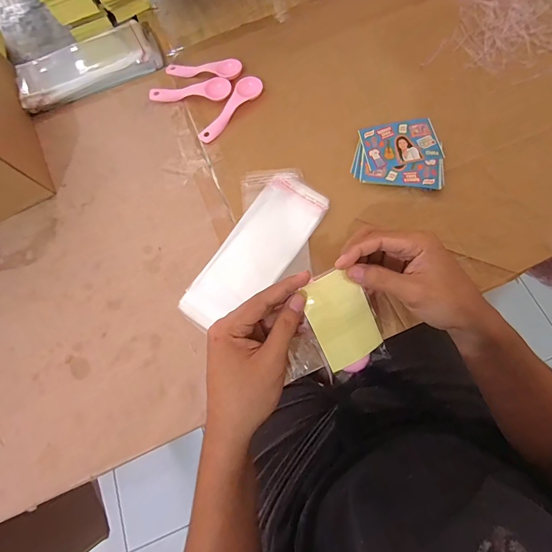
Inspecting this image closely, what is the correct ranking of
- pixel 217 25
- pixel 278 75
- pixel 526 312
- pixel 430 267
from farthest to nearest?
pixel 526 312 → pixel 217 25 → pixel 278 75 → pixel 430 267

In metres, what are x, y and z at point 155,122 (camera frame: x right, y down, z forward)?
(-0.162, -0.208, 0.453)

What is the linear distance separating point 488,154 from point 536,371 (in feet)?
0.812

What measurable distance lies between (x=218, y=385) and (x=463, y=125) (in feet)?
1.346

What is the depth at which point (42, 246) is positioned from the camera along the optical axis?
43.1cm

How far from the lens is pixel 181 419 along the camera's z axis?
36.6 centimetres

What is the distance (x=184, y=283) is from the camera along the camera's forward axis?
0.398m

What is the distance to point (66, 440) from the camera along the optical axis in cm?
37.6

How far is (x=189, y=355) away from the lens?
1.248ft

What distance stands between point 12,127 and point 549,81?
0.680 meters

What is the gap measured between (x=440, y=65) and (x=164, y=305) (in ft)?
1.519

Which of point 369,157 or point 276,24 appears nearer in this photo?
point 369,157

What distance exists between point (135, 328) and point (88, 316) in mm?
56

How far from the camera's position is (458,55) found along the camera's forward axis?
0.427 metres

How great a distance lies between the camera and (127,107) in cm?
46.9

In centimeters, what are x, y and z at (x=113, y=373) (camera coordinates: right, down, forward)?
(-16.6, 9.6, 38.6)

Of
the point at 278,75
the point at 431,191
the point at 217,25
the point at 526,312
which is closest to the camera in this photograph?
the point at 431,191

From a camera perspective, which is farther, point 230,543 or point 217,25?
point 217,25

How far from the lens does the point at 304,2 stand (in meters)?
0.485

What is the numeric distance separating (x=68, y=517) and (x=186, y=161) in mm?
657

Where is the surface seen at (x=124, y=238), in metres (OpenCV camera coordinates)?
(-0.180, -0.048, 0.424)

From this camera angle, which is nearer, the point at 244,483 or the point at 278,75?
the point at 244,483

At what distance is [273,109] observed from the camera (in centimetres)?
43.8
